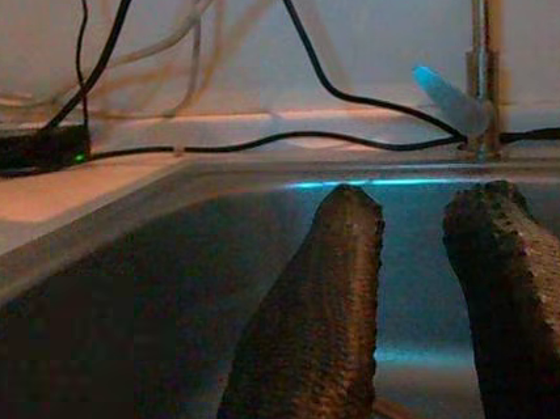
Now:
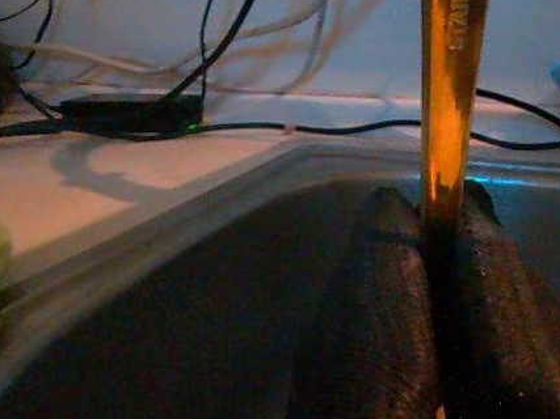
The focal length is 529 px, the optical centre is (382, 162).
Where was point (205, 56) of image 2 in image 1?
[82, 85]
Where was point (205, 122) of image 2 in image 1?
[93, 151]
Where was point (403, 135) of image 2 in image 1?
[291, 146]
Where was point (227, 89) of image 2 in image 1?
[114, 116]
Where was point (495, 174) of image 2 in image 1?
[375, 176]
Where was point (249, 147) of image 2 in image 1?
[135, 172]
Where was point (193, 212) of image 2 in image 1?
[59, 243]
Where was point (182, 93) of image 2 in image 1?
[61, 124]
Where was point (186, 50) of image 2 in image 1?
[63, 80]
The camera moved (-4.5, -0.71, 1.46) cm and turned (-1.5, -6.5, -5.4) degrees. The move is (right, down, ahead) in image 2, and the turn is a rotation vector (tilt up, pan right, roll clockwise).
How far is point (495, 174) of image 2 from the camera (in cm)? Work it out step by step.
Match in image 1: (375, 176)
Lens distortion: small
Corrected for the turn = (375, 176) rotated by (1.5, 6.5, 5.4) degrees = (434, 164)
Disparity in x = 434 − 495 = -61 px
Pixels from centre = 434 − 382 = 52 px
Depth = (focal length × move right − pixels from centre × move ahead) / disparity = (529 × (-4.5) − 52 × 1.46) / (-61) = (-2380.5 − 75.92) / (-61) = -2456.42 / (-61) = 40.3 cm
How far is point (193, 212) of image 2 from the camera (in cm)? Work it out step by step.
Match in image 1: (59, 243)
Lens distortion: small
Corrected for the turn = (59, 243) rotated by (1.5, 6.5, 5.4) degrees = (132, 198)
Disparity in x = 132 − 193 = -61 px
Pixels from centre = 132 − 382 = -250 px
Depth = (focal length × move right − pixels from centre × move ahead) / disparity = (529 × (-4.5) − (-250) × 1.46) / (-61) = (-2380.5 − (-365)) / (-61) = -2015.5 / (-61) = 33.0 cm
